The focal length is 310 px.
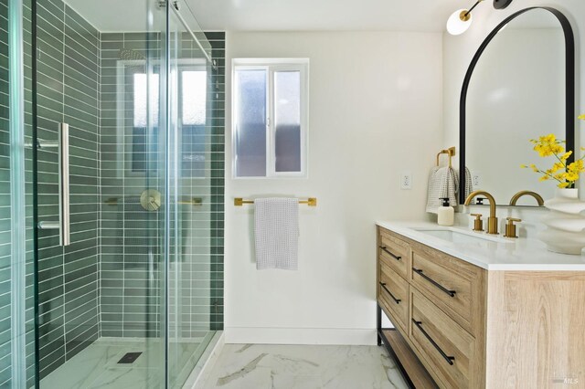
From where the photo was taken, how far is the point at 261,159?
7.54 feet

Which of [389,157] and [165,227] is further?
[389,157]

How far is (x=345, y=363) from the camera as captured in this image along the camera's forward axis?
6.47 ft

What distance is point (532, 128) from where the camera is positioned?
144cm

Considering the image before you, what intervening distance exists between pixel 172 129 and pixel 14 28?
652 mm

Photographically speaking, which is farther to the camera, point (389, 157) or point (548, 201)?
point (389, 157)

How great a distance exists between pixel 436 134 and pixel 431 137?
0.04 meters

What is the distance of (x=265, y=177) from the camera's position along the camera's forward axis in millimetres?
2234

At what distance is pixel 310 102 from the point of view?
7.32ft

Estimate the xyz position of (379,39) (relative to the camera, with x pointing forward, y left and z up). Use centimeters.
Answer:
(221, -62, 111)

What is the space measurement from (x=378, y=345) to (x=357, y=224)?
34.5 inches

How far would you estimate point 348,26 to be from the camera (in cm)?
214

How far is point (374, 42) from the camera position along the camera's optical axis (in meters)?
2.22

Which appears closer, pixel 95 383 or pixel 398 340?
pixel 95 383

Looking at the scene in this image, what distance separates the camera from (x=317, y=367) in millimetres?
1929

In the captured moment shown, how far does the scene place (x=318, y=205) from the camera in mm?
2236

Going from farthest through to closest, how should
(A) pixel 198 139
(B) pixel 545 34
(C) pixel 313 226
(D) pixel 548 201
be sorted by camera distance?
(C) pixel 313 226 → (A) pixel 198 139 → (B) pixel 545 34 → (D) pixel 548 201

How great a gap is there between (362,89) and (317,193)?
816mm

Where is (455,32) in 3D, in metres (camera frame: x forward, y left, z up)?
(1.80, -0.95, 0.94)

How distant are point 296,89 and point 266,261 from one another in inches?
50.0

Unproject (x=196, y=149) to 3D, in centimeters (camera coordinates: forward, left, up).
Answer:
(187, 58, 27)

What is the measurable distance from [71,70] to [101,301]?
2.99 ft

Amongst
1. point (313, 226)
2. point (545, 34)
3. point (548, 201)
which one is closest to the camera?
point (548, 201)
